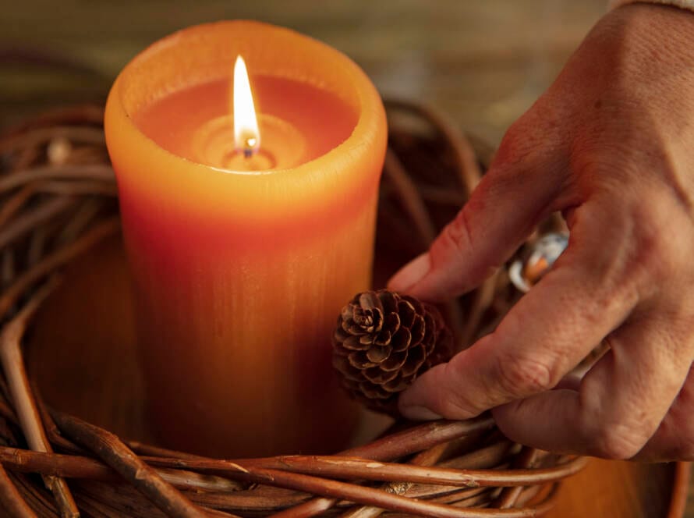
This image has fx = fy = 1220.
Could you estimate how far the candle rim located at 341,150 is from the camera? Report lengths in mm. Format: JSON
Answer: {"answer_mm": 292}
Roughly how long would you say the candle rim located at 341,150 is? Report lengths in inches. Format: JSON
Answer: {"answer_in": 2.7}
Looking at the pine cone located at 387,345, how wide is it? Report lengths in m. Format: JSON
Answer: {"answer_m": 0.029}
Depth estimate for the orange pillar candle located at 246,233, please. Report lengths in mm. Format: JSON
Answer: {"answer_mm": 289}
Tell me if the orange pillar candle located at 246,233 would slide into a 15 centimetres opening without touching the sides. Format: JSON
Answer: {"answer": true}
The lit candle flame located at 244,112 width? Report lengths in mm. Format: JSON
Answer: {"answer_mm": 5}
